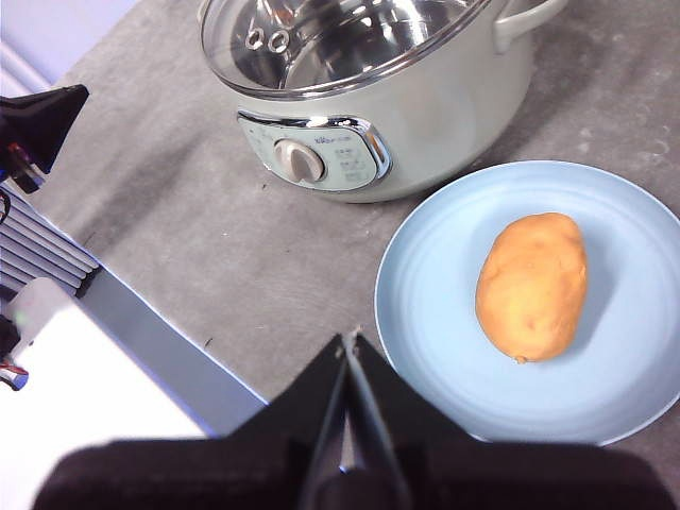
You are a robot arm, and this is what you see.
Measure the potato at (531, 285) to the plate at (436, 308), straight line.
A: 8.5 centimeters B: 18.5 centimeters
A

Determine whether the plate at (436, 308) or the potato at (531, 285) is closer to the camera.
A: the plate B: the potato
B

How much distance separates the camera from the steamer at (425, 118)?
A: 17.1 centimeters B: 31.7 centimeters
B

what's the real distance the surface at (84, 137) to the steamer at (425, 118)
A: 49.8 centimeters B: 28.8 centimeters
A

Roughly how far is the surface at (81, 352) from the surface at (249, 306) in the actual scene?
A: 17.3 centimeters B: 9.0 centimeters
A

Find the distance between the surface at (393, 104) and the camera.
A: 61.9 centimeters B: 30.2 centimeters C: 127.1 centimeters
B

Would the surface at (84, 137) be more than 94 centimeters from the camera in this shot?
A: No B: Yes
A

Would you say the surface at (275, 128) or the surface at (81, 352) is farther from the camera?
A: the surface at (275, 128) B: the surface at (81, 352)
B

